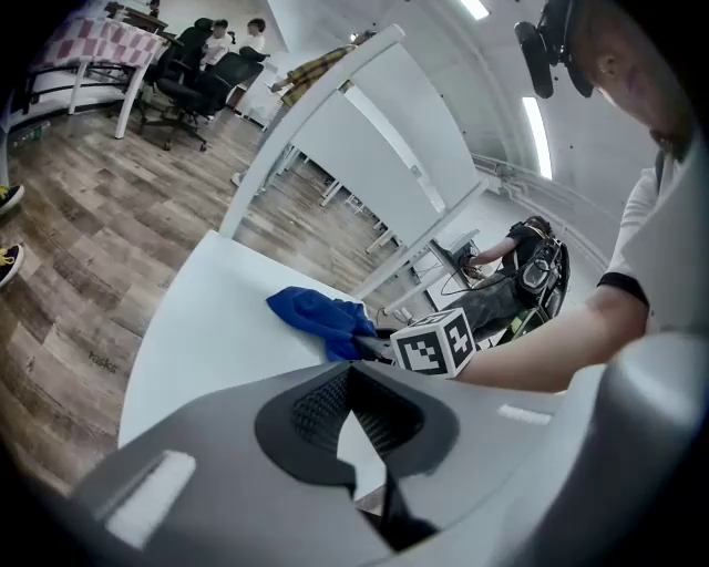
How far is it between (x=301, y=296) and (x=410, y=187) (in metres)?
0.263

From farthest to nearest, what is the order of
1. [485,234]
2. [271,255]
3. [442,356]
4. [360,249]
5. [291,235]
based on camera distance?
[485,234]
[360,249]
[291,235]
[271,255]
[442,356]

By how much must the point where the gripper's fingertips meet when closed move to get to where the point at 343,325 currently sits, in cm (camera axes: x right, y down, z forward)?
(-1.7, 2.5, 16.4)

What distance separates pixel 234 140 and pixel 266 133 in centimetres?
149.0

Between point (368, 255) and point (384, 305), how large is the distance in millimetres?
862

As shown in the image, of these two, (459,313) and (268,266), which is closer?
(459,313)

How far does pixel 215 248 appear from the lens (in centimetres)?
22.1

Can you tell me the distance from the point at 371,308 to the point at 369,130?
1.336 metres

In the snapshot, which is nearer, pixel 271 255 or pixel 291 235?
pixel 271 255

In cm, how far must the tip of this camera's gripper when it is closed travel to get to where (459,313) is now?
14.3

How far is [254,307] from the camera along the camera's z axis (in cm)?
21.9

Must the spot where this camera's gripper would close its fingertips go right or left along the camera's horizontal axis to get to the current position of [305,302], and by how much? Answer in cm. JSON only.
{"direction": "left", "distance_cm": 7.5}

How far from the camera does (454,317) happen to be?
0.568 feet

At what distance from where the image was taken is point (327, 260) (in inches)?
54.92

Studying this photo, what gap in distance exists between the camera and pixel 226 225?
0.777ft

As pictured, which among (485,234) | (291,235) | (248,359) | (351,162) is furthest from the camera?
(485,234)

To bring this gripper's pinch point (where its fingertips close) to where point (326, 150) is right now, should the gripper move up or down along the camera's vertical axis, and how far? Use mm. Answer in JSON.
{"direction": "up", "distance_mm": 237}

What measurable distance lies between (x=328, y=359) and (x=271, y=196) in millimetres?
1621

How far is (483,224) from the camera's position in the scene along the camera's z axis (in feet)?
10.020

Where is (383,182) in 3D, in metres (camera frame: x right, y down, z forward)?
(0.057, -0.160, 0.252)

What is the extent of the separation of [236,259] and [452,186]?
0.423 meters

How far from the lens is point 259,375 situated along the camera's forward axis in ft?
0.556

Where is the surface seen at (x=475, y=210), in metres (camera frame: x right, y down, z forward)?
(3.037, -1.621, 3.291)

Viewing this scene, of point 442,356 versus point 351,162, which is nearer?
point 442,356

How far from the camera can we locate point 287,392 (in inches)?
2.56

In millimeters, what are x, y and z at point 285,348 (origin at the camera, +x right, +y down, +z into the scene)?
(-90, 99, 217)

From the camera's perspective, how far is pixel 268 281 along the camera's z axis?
0.265 metres
